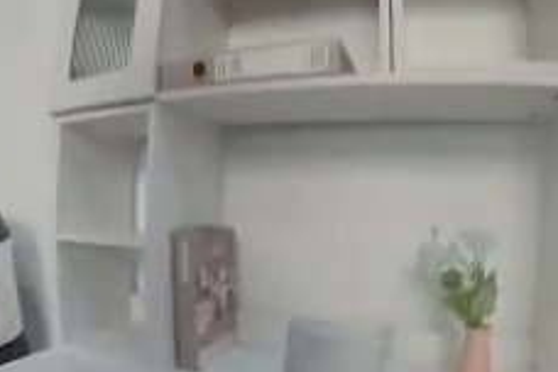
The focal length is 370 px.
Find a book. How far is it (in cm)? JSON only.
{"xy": [201, 299], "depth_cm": 69.7}
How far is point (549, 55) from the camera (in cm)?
56.6
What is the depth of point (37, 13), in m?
1.038
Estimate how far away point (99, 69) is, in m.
0.648
